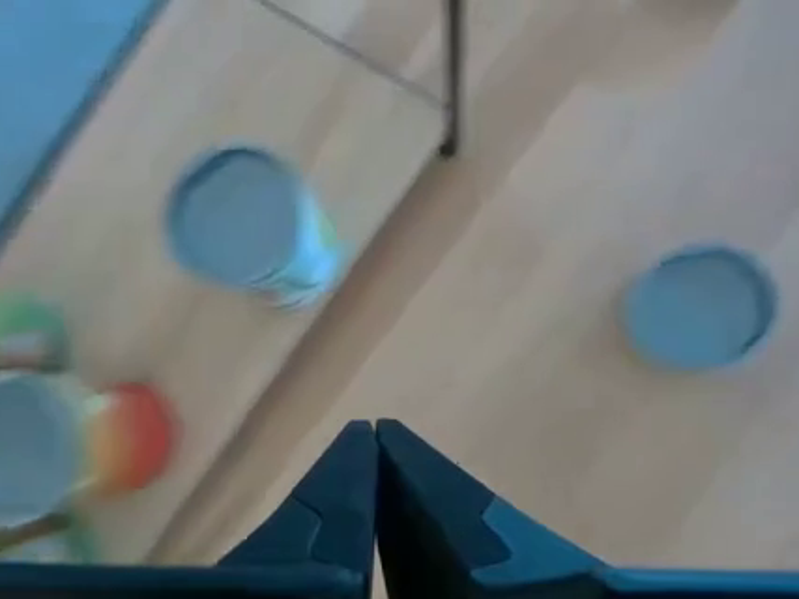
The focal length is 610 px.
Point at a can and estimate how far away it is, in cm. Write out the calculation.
Pixel: (251, 233)
Endpoints: (237, 287), (283, 162)
Size in pixels = sqrt((283 - 237)**2 + (287 - 162)**2) = 133 px
Real size ~ 5.8 cm
Distance from the camera = focal length * real size / size in pixels = 610 * 5.8 / 133 = 26.6 cm
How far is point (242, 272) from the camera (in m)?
0.267
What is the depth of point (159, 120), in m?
0.373
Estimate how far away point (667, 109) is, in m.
0.349
